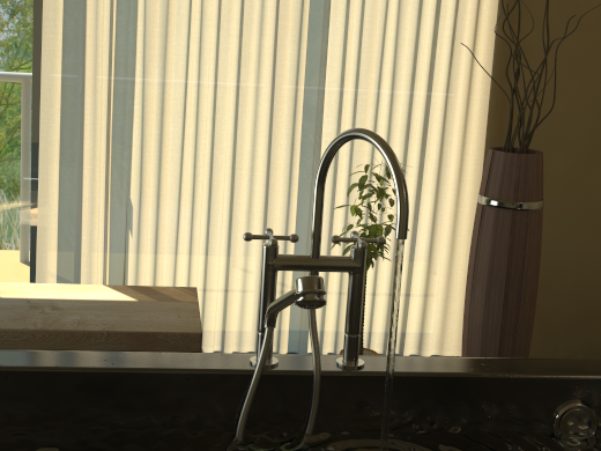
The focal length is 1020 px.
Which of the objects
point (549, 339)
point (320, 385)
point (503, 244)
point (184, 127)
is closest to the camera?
point (320, 385)

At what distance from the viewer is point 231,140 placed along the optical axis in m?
3.98

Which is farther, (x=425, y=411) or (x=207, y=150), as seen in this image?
(x=207, y=150)

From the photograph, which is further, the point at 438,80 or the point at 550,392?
the point at 438,80

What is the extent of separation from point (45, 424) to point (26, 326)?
1.33m

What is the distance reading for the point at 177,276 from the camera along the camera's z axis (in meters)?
4.05

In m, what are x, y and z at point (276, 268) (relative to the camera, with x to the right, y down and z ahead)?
(-0.04, 0.08, 1.87)

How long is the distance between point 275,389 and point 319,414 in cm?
10

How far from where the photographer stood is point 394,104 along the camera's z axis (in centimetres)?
401

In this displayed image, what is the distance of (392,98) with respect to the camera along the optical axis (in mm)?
4012

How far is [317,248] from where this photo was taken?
187 cm

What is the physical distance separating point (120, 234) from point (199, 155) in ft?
1.43

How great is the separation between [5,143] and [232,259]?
1019mm

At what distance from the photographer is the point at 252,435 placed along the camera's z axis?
1881mm

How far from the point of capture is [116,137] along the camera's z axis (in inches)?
154

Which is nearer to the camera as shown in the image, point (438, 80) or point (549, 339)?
point (438, 80)

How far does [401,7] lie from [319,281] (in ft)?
8.08

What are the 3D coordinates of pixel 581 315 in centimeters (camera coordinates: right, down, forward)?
(119, 38, 436)

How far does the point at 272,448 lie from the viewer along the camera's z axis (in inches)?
72.3

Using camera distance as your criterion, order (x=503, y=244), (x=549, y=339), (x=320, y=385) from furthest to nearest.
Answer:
1. (x=549, y=339)
2. (x=503, y=244)
3. (x=320, y=385)

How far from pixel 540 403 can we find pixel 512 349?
154cm

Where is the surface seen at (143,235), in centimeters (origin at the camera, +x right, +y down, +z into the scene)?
(-61, 4, 399)

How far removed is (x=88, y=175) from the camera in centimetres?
392
